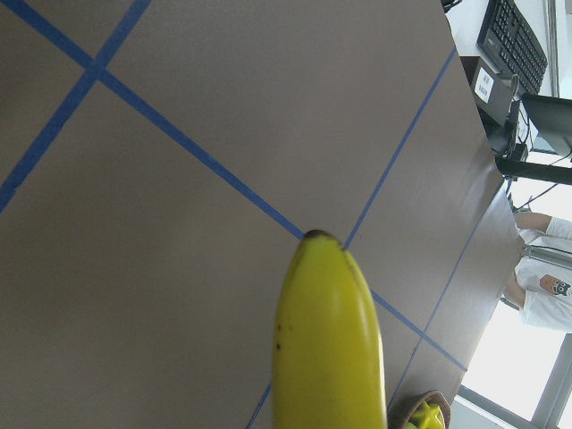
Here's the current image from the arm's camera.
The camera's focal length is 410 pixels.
1. camera to the surface at (363, 127) distance pls
[A] 0.92 m
[B] 0.55 m
B
2. What's the distance to the surface at (329, 405) from the camera position?
[A] 0.12 m
[B] 0.19 m
A
3. How far into the scene is the surface at (323, 68), counting from the camera?
[A] 0.27 m
[B] 0.82 m
[C] 0.15 m
[D] 0.47 m
D
